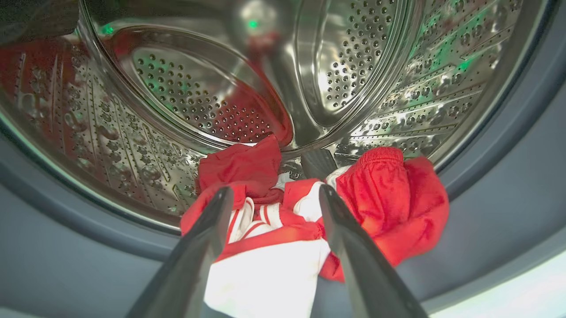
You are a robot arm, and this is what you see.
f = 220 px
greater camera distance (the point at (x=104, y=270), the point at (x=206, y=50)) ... The point at (x=206, y=50).
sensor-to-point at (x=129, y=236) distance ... 0.16 meters.
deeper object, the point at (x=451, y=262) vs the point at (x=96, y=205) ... The point at (x=96, y=205).
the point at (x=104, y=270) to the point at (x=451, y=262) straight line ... 0.21 meters.
